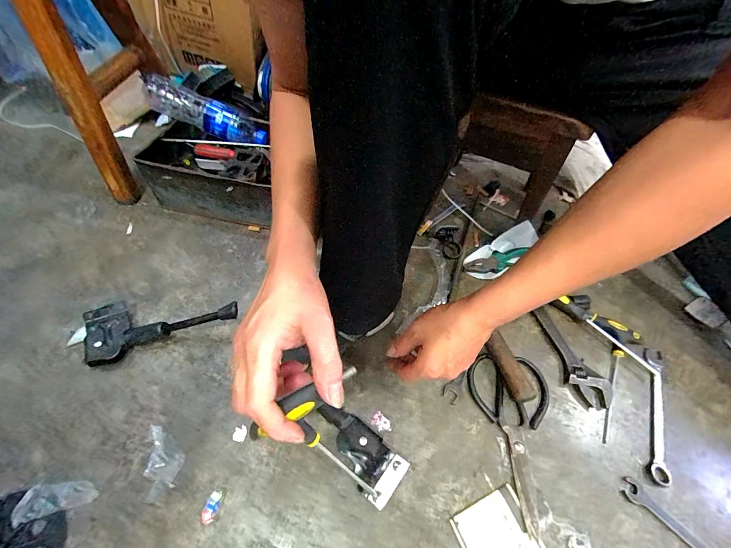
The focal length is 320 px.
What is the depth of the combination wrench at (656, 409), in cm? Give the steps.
Edges: (649, 348), (660, 485)
Physical size across the view ≈ 20.9 cm
Size in pixels = √((660 − 649)² + (485 − 348)²) = 137 px
Distance = focal length × physical size ÷ size in pixels = 320 × 20.9 ÷ 137 = 48.8 cm
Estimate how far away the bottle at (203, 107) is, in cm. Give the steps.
Edges: (143, 85), (269, 141)
Physical size across the view ≈ 27.8 cm
Size in pixels = √((269 − 143)² + (141 − 85)²) = 138 px
Distance = focal length × physical size ÷ size in pixels = 320 × 27.8 ÷ 138 = 64.5 cm
